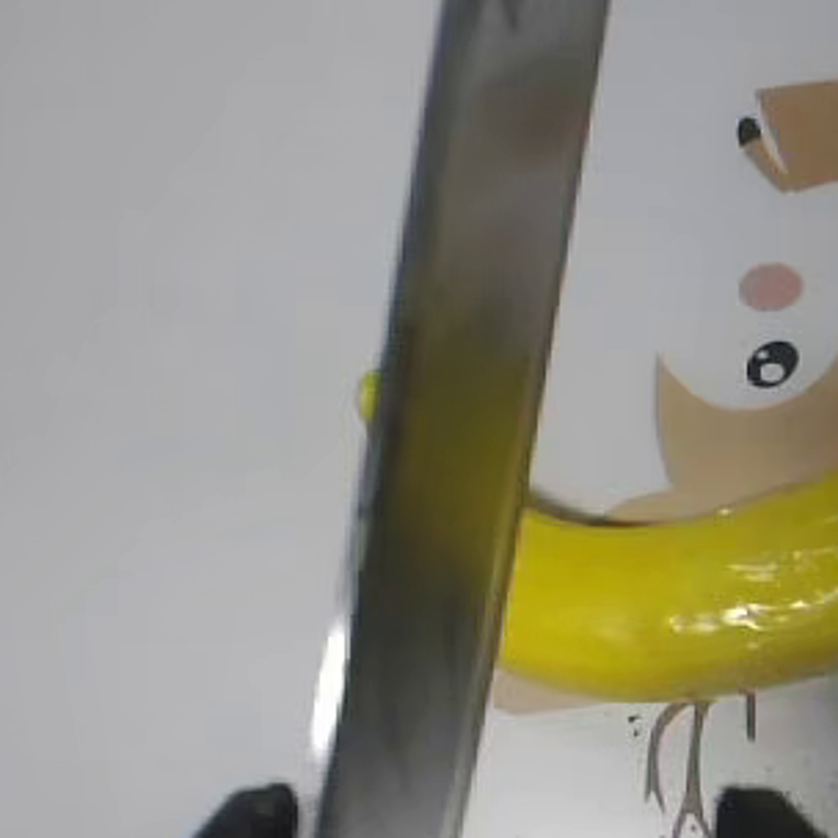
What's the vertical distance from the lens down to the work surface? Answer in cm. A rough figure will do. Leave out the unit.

29

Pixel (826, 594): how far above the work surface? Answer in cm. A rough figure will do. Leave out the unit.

4

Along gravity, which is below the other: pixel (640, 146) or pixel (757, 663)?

pixel (640, 146)

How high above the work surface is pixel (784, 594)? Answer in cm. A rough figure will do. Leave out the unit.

4

